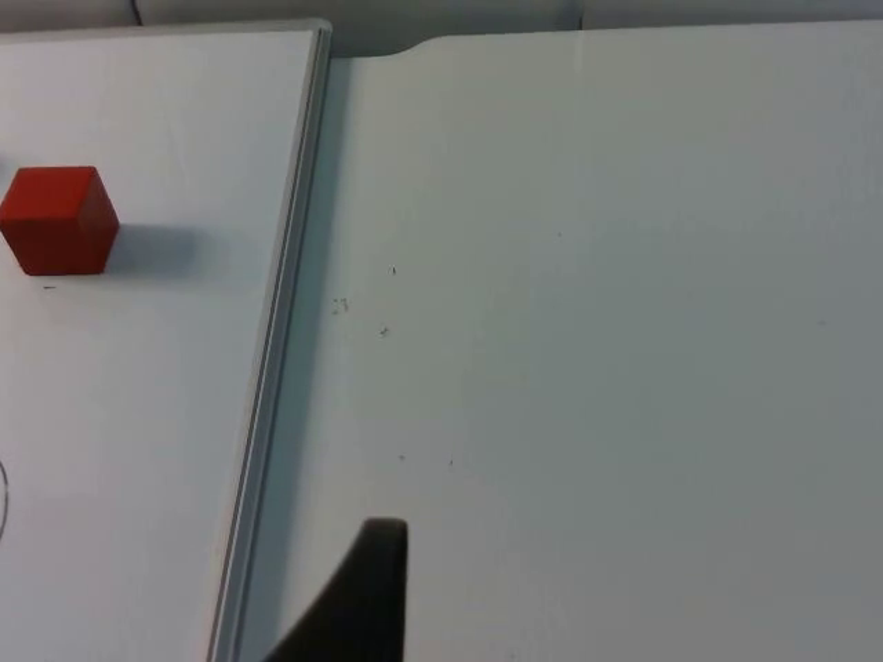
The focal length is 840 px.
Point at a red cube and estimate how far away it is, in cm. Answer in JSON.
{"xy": [58, 218], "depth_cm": 50.4}
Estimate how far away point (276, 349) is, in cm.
50.0
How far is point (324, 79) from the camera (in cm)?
68.6
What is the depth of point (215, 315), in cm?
51.8
